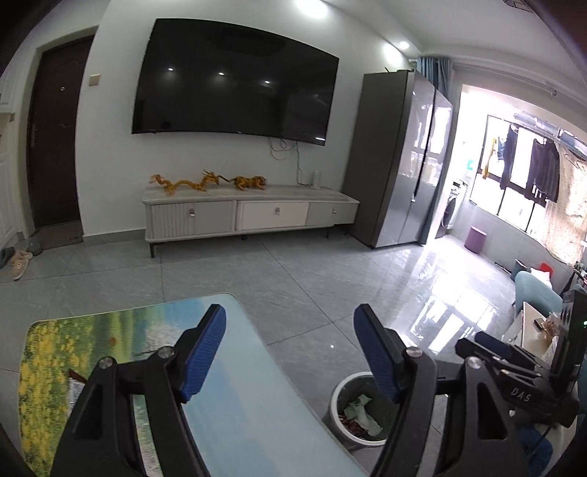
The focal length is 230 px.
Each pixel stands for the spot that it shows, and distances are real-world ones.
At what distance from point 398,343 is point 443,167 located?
9.348 ft

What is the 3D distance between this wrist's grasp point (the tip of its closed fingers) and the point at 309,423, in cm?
29.3

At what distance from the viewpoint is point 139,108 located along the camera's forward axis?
1015 millimetres

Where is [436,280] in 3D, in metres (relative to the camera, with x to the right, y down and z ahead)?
(1.351, 0.307, 1.766)

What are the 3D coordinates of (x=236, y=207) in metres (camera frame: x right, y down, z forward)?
(-0.378, -0.283, 1.539)

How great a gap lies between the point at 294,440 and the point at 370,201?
2053mm

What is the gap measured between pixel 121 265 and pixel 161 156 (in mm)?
802

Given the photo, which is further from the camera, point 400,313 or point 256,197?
point 256,197

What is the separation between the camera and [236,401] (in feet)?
0.982

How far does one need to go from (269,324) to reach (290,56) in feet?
6.281

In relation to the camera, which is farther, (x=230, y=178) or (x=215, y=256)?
(x=230, y=178)

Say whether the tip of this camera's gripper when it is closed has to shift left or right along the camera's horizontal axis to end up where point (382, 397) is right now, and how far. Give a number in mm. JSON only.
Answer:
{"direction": "right", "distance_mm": 300}

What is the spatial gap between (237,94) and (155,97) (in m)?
0.594

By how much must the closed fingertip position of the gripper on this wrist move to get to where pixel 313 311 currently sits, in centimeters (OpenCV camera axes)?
(12.8, 32.3, 108.6)

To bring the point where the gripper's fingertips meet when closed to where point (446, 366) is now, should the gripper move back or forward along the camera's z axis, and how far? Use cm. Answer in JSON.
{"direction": "back", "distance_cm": 6.7}

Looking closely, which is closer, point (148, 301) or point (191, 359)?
point (191, 359)

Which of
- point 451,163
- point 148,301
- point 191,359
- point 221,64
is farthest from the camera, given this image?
point 451,163

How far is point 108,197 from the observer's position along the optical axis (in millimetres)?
1227

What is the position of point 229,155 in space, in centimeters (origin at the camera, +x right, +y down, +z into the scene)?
(-46.4, -70.3, 157.8)

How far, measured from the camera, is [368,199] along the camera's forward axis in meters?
2.040

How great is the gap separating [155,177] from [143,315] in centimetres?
119.1

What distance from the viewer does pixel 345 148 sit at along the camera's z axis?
82.56 inches

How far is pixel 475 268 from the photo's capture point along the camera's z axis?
88.29 inches

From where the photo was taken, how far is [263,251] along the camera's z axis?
172.4 centimetres

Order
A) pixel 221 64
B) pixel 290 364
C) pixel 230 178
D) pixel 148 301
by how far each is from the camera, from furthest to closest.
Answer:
1. pixel 230 178
2. pixel 221 64
3. pixel 148 301
4. pixel 290 364

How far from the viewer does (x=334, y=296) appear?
4.480ft

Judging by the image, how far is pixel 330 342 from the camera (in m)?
1.029
